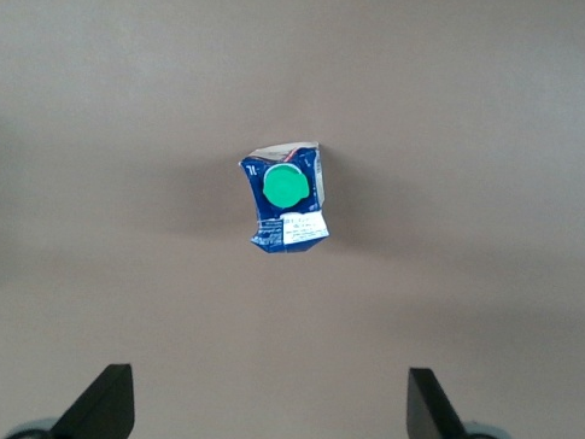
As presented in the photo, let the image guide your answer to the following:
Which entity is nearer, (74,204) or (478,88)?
(478,88)

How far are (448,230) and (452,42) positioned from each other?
0.706ft

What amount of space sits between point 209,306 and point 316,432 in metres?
0.217

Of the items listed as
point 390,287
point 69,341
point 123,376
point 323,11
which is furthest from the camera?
point 69,341

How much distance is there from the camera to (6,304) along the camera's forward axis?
0.606 metres

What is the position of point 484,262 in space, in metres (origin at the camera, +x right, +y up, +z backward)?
(0.231, -0.051, -0.555)

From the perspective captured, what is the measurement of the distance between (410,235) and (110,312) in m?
0.387

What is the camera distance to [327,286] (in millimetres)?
573

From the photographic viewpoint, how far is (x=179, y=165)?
21.94 inches

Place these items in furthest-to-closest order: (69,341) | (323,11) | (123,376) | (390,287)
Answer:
(69,341) → (390,287) → (323,11) → (123,376)

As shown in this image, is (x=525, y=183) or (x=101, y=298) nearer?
(x=525, y=183)

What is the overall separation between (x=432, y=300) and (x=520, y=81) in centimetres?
27.5

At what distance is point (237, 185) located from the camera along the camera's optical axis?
1.827 ft

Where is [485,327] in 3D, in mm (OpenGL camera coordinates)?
(238, -133, -570)

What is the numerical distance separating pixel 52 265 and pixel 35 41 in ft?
0.884

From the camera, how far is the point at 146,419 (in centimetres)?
62.3

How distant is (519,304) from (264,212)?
0.375 metres

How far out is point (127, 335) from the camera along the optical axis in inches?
23.74

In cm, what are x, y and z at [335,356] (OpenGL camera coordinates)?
(5.5, -17.2, -59.0)

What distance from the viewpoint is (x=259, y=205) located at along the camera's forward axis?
0.362 meters

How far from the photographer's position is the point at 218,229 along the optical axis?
0.569m

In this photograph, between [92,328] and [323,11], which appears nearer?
[323,11]

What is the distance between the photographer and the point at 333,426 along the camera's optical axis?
60.8 centimetres
